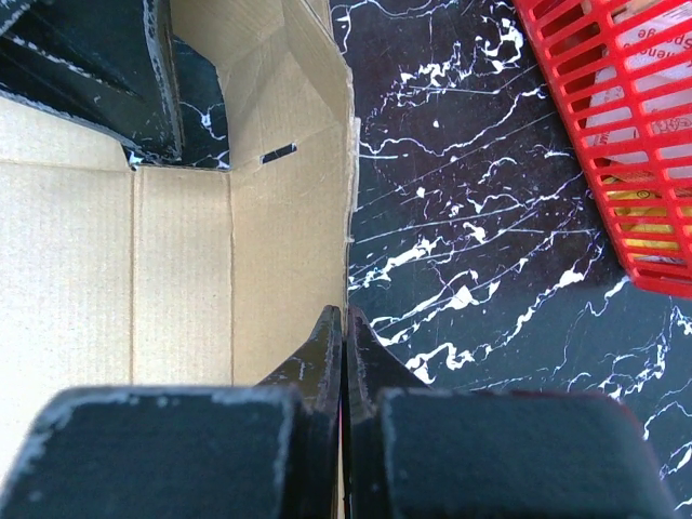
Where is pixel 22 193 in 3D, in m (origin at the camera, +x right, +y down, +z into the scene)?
(-0.149, -0.032, 0.190)

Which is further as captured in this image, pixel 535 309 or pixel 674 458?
pixel 674 458

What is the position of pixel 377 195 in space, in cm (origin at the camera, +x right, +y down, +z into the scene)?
(1.8, -4.4, 27.2)

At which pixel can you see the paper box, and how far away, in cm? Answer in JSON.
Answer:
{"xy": [163, 271], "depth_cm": 21.8}

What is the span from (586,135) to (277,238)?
25.5 centimetres

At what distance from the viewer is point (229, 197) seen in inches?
9.12

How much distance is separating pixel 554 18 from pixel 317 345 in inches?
11.62

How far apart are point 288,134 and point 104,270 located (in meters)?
0.113

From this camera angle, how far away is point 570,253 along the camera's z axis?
34.2 centimetres

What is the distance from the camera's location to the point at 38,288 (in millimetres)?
194

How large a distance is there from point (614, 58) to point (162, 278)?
29.9 centimetres

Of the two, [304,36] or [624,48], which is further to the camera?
[624,48]

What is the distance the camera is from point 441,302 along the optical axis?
293 millimetres

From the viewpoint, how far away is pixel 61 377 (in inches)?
7.77

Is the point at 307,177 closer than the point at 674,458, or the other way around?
the point at 307,177

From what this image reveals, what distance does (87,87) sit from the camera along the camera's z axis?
0.502ft

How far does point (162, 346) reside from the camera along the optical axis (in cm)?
21.8

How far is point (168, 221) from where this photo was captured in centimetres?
21.8
